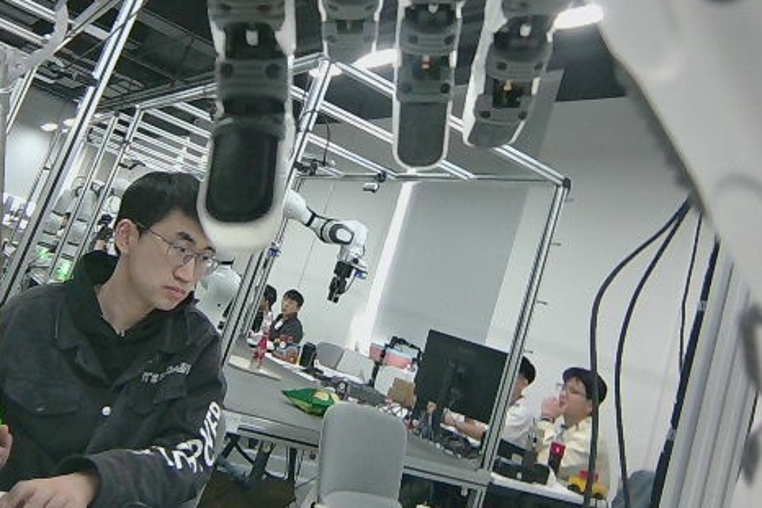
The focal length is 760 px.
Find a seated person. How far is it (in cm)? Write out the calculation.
Pixel: (118, 401)
Endpoints: (23, 292), (204, 483)
Apparent size = √((204 − 23)² + (483 − 292)²) = 263 px
Physical size ≈ 46.1 cm
Depth = focal length × physical size ÷ apparent size = 760 × 46.1 ÷ 263 = 133.2 cm
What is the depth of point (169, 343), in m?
1.338
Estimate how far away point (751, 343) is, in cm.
8.2
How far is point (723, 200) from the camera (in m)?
0.080
